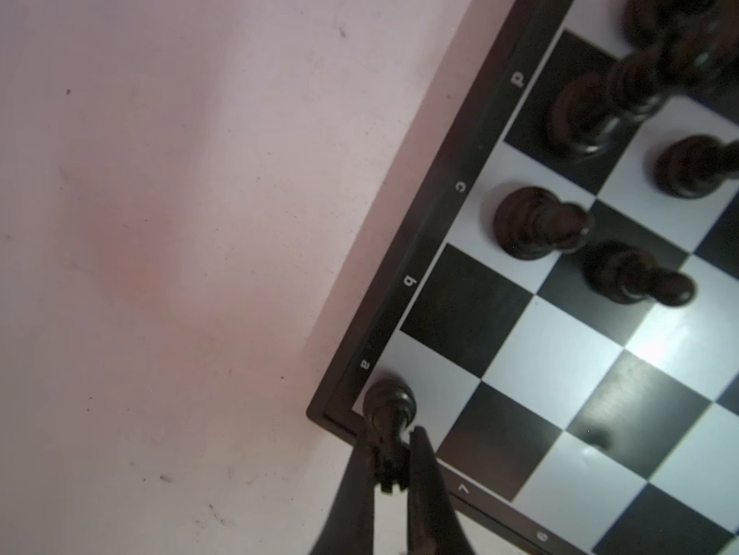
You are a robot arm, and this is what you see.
Input: Depth estimate for the spot at (669, 366), please. Give it in cm. No need to be exact.
Output: In camera coordinates, the spot at (669, 366) has a depth of 9 cm.
Input: What is the distance between the camera and the spot at (687, 515), in cm? No need to be exact.
Output: In this image, the depth of the spot at (687, 515) is roughly 10 cm.
Input: From this vantage point, how far off is the spot at (477, 356), in cm? No need to be exact.
Output: The range from the camera to the spot at (477, 356) is 10 cm.
